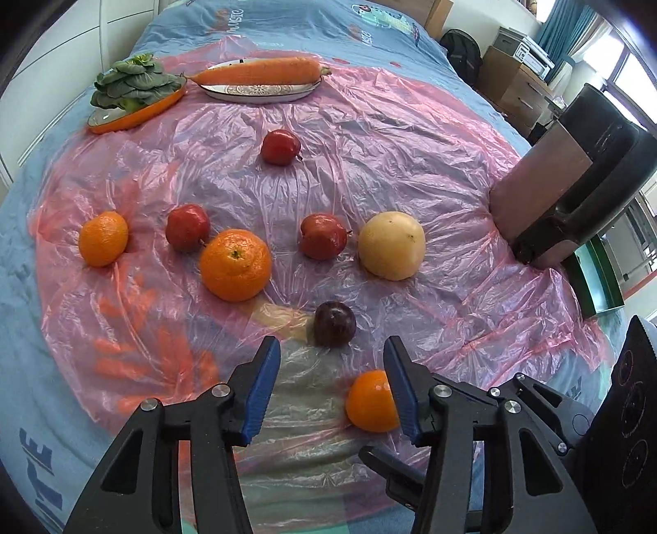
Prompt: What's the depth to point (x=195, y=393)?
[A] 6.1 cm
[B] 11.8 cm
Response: [B]

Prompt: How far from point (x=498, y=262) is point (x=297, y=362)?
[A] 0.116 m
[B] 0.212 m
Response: [B]

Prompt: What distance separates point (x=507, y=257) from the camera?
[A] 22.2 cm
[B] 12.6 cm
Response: [A]

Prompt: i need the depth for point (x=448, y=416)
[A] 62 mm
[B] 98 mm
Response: [A]

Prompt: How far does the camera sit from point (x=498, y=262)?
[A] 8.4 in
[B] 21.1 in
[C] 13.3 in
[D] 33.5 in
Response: [A]

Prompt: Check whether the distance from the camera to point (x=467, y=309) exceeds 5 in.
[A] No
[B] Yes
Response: [B]

